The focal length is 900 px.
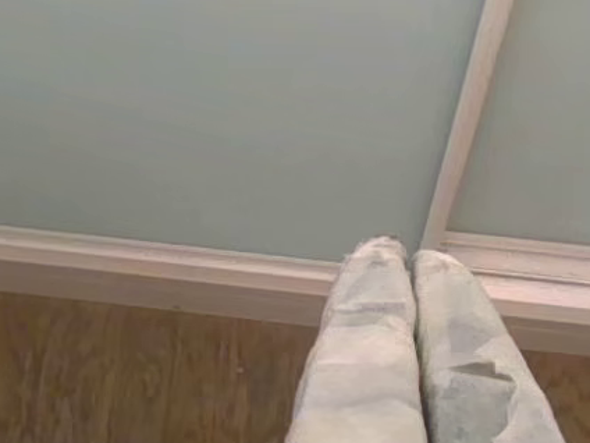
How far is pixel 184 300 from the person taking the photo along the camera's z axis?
74.6 cm

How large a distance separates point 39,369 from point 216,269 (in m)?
0.169

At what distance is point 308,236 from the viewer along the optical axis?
68.1 centimetres

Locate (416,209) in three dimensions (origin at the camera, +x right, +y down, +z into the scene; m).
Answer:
(0.086, -0.007, 0.635)

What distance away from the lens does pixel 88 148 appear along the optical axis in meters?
0.618

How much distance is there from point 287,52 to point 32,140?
0.195m

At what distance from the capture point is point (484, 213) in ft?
2.041

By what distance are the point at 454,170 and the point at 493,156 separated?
3.0 centimetres

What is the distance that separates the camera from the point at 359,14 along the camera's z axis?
51.2 cm

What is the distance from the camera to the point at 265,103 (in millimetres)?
565

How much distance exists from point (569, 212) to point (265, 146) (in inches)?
8.20

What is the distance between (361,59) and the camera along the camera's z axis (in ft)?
1.752

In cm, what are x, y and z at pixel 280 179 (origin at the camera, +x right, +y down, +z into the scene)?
(-0.9, -2.8, 62.7)

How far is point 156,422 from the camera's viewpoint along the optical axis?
0.705m

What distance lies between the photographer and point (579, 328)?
0.711 metres

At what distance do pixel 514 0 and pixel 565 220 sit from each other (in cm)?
18.2

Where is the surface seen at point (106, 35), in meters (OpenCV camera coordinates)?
(-0.107, -0.105, 0.532)
